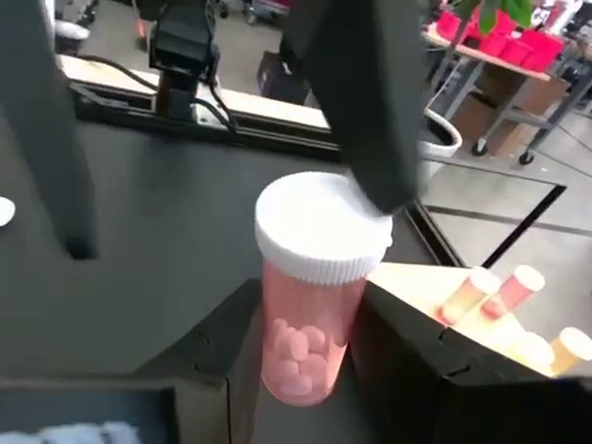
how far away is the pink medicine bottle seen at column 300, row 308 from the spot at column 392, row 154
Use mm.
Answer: Approximately 38 mm.
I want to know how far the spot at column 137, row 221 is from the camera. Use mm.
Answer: It's 416 mm away.
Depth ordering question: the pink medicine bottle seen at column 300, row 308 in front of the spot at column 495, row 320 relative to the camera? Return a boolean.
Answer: true
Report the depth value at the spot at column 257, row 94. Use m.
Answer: 2.697 m or so.
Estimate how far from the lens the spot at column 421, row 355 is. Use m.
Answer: I'd estimate 0.065 m.
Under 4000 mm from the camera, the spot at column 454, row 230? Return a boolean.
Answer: true
